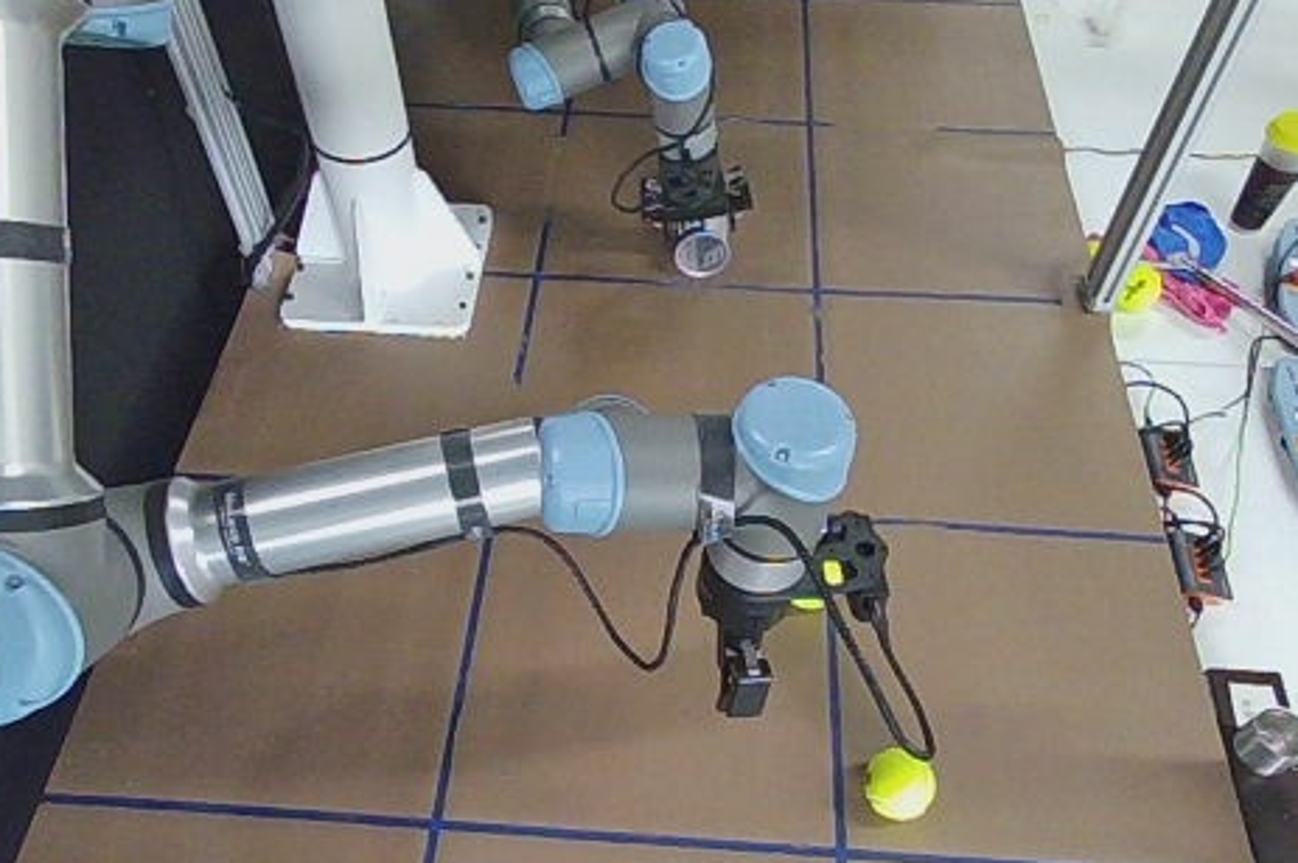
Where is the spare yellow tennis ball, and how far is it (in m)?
(1139, 290), 1.551 m
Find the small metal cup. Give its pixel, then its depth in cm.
(1268, 743), 107.7 cm
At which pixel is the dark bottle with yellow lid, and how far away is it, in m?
(1290, 138), 1.559 m
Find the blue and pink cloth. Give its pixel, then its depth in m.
(1192, 231), 1.680 m
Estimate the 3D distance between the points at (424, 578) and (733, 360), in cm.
51.0
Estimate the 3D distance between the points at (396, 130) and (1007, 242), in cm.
88.0
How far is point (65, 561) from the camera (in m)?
0.593
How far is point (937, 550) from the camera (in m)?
1.210
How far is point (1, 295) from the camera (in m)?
0.562
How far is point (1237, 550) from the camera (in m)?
1.313
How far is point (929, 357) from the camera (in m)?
1.389
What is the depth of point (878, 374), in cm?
137.3
